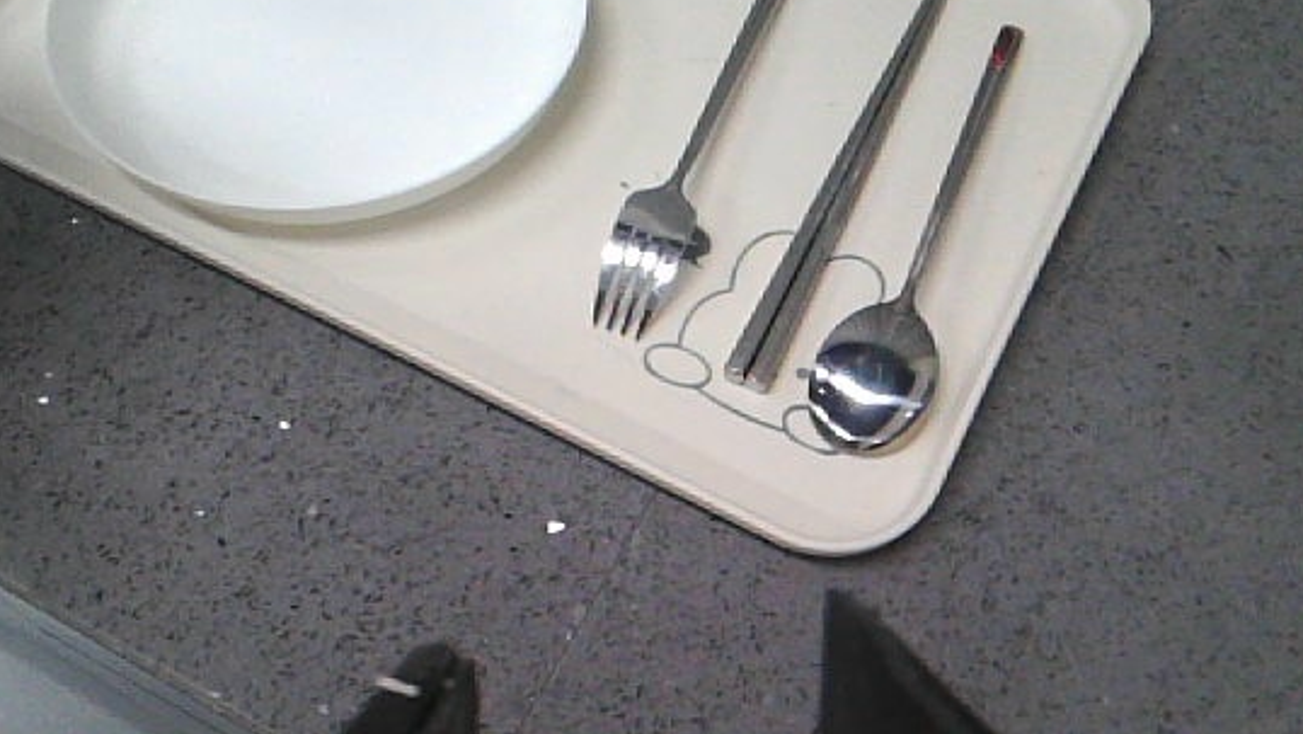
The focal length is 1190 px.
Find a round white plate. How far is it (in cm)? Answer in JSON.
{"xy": [303, 32], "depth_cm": 42.7}
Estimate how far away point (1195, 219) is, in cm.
39.6
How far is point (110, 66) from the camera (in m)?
0.416
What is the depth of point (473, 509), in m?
0.345
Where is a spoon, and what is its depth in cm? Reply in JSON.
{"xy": [877, 359], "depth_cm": 35.6}
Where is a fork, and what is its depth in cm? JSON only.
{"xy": [657, 233], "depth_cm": 38.3}
